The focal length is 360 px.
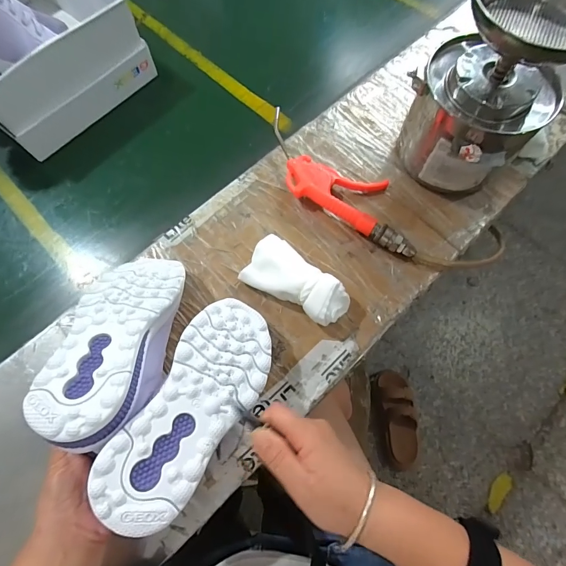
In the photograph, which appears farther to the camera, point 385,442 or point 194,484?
point 385,442

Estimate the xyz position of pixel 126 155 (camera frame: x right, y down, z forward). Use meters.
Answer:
(-0.228, -0.186, 0.520)

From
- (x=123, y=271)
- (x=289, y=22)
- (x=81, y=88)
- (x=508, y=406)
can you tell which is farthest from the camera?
(x=508, y=406)

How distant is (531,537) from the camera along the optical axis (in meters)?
0.975

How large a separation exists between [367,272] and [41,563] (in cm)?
38.7

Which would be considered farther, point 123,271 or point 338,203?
point 338,203

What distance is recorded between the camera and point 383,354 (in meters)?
1.127

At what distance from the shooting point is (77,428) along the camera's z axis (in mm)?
253

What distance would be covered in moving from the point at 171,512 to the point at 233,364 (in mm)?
118

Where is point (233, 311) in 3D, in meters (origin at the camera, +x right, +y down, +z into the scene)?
(-0.049, 0.028, 0.352)

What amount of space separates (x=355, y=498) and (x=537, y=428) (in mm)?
1086

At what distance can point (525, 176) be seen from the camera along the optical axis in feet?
1.547

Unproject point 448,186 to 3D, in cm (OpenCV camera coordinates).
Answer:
(20.5, -12.0, 44.2)

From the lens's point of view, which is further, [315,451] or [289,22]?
[289,22]

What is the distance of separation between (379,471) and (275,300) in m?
0.849

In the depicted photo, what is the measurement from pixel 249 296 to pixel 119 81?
0.398 m

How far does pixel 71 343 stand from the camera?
0.301 metres

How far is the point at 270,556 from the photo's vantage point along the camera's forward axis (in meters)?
0.336

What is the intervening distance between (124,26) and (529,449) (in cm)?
136.3

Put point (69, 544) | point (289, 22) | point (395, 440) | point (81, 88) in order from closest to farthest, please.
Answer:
point (69, 544)
point (81, 88)
point (289, 22)
point (395, 440)

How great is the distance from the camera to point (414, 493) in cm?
99.1

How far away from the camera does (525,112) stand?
37.7cm

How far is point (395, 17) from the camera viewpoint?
23.97 inches
